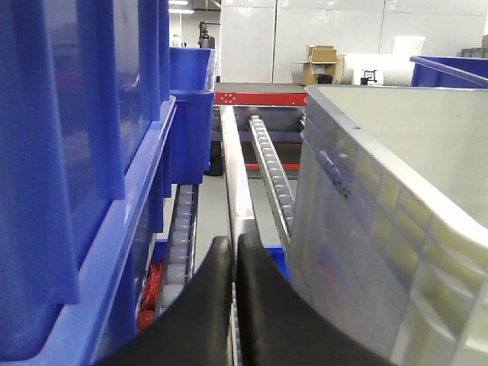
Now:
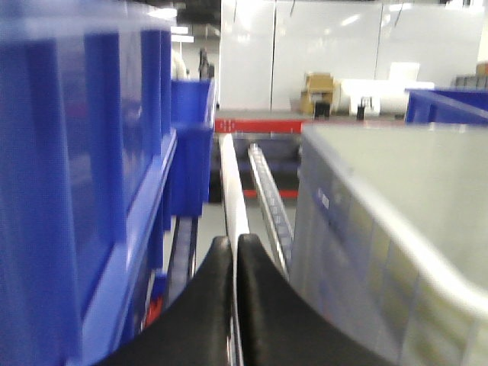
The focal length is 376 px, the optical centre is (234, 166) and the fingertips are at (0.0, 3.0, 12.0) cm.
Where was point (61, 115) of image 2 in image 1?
[48, 61]
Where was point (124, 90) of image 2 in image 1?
[120, 55]
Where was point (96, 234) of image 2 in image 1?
[94, 191]
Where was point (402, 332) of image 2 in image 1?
[410, 276]
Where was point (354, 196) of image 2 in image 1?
[360, 150]
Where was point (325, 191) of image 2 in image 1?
[329, 152]
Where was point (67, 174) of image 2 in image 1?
[57, 124]
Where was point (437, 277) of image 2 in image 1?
[449, 219]
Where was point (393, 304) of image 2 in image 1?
[401, 250]
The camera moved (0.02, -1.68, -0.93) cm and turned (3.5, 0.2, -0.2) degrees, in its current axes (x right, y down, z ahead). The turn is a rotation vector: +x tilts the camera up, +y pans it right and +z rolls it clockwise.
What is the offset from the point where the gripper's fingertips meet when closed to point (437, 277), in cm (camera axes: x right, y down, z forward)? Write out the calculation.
In image 1: (449, 219)
Lens distortion: small
Without the rotation = (449, 219) rotated by (-3.5, -0.2, 0.2) degrees = (449, 243)
Shift in y = 243 − 277 = -34 px
Pixels from centre = 243 − 166 = 77 px
Depth = (focal length × move down − pixels from centre × move ahead) ÷ shift = (376 × (-1.68) − 77 × (-0.93)) ÷ (-34) = (-631.68 − (-71.61)) ÷ (-34) = -560.07 ÷ (-34) = 16.5 cm
Right of the camera = (x − centre x) × depth ÷ focal length = (437 − 234) × 16.5 ÷ 376 = 8.9 cm
Down from the camera = (y − centre y) × depth ÷ focal length = (277 − 166) × 16.5 ÷ 376 = 4.9 cm
Offset = (right, down, depth) − fingertips = (8.9, 4.9, 16.5) − (0.0, 3.0, 12.0) = (8.9, 1.9, 4.5) cm
Between the fingers? no
